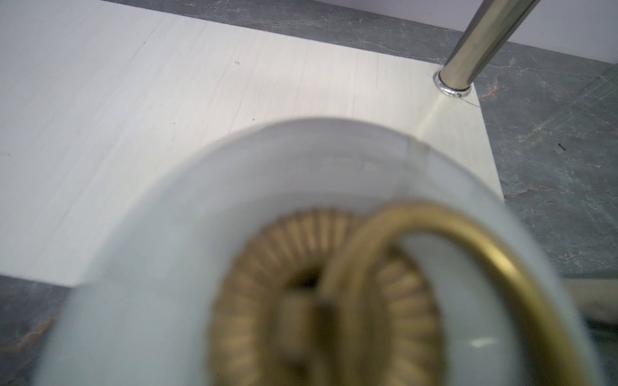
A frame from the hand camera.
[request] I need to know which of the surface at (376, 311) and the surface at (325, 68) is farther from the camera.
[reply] surface at (325, 68)
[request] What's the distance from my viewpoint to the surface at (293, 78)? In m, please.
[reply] 0.165
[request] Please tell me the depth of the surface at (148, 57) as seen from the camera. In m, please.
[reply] 0.162
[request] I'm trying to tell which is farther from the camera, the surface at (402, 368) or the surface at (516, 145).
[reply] surface at (516, 145)
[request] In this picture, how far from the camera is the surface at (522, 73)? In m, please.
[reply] 0.307
